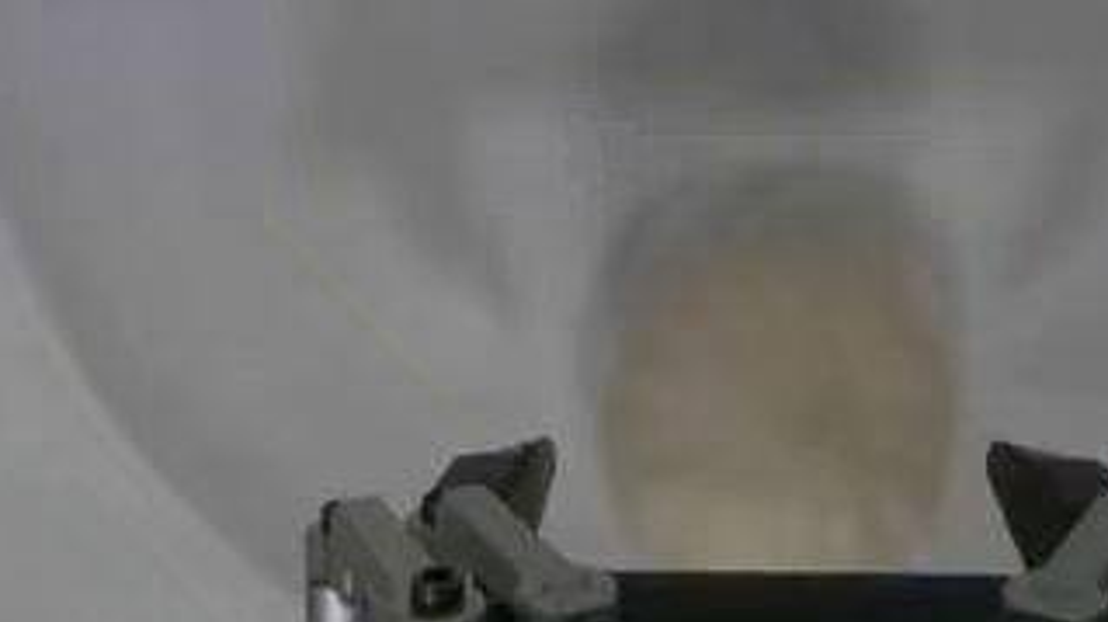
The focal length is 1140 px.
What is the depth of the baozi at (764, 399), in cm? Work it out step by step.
Real size ≈ 8.5 cm
Endpoints: (599, 399), (953, 399)
Size in pixels = 953 − 599 = 354 px
Distance = focal length × real size / size in pixels = 1140 × 8.5 / 354 = 27.4 cm
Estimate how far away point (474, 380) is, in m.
0.263
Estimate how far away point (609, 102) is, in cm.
26.1
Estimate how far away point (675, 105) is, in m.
0.262
